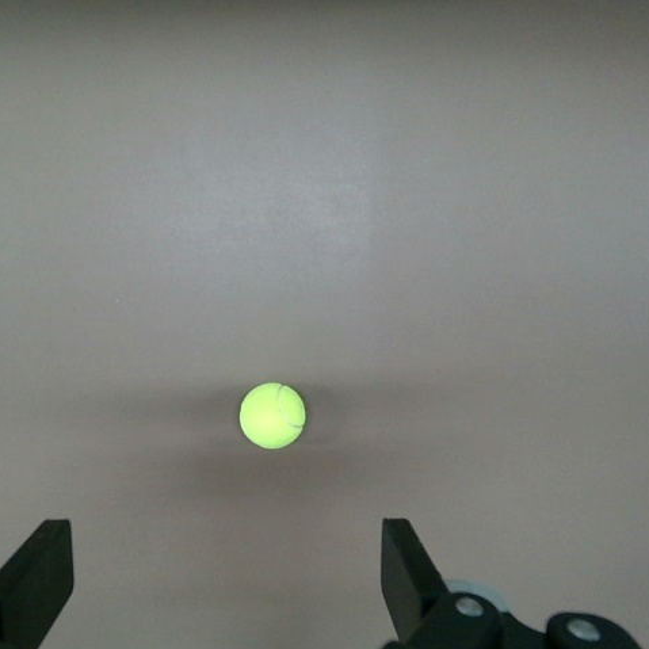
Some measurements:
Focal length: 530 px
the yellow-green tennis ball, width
Around 63 mm.
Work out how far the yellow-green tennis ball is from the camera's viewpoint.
Around 493 mm.
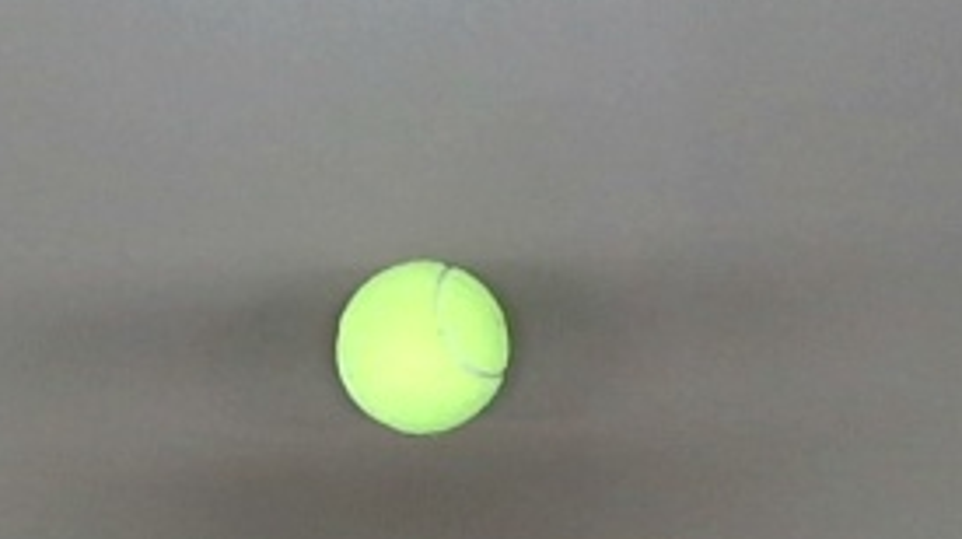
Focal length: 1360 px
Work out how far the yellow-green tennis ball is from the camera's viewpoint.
Around 493 mm.
